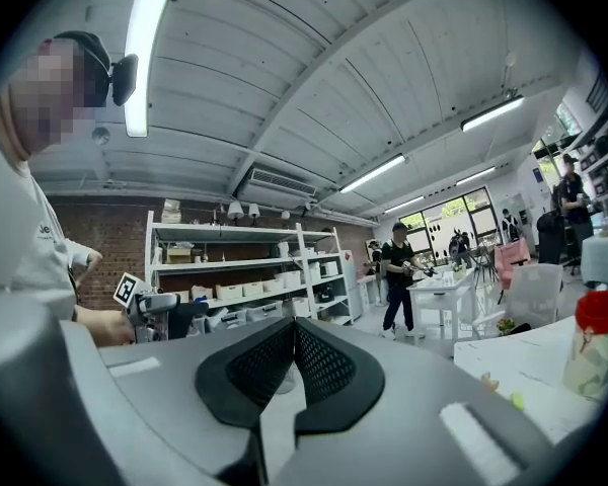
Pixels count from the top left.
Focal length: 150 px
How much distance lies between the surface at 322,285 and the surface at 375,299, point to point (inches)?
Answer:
76.7 inches
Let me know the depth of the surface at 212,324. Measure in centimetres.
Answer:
136.0 centimetres
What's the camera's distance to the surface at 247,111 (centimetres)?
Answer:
128.9 centimetres
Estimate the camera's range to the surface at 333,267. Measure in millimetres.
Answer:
2909 millimetres
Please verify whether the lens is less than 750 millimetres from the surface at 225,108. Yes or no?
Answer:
No
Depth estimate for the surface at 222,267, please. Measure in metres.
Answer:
2.106 metres
